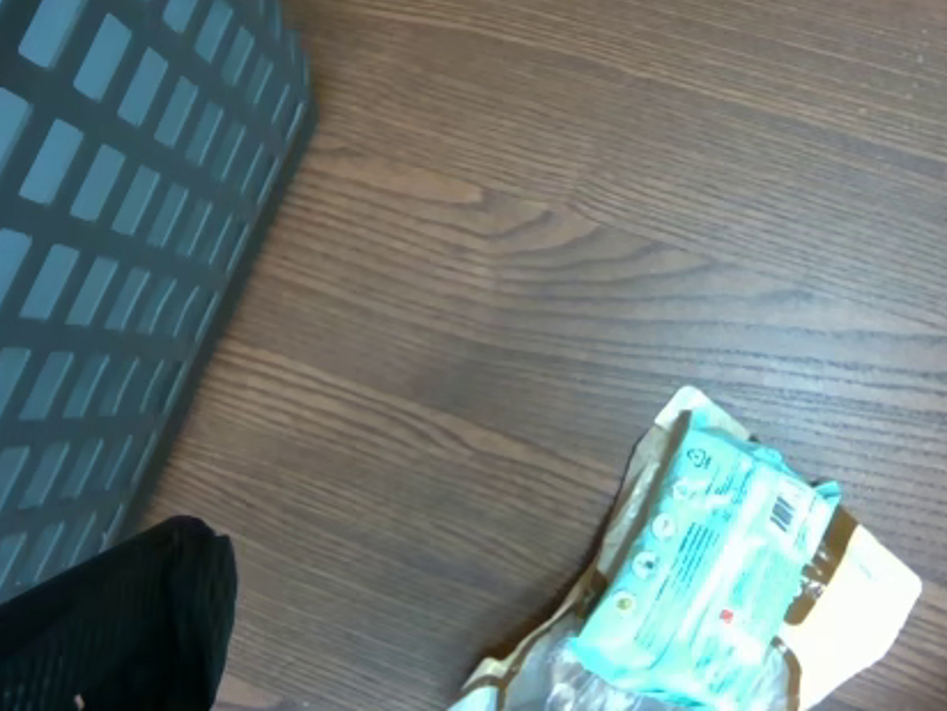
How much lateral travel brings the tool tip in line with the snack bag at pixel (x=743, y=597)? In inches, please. 2.9 to the right
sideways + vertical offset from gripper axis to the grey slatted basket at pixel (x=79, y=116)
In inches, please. 6.2 to the left, 0.9 up
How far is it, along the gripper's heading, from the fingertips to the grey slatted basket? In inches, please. 6.4
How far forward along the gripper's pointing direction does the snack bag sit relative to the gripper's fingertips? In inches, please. 6.7
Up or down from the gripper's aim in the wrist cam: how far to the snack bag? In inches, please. 7.7 down
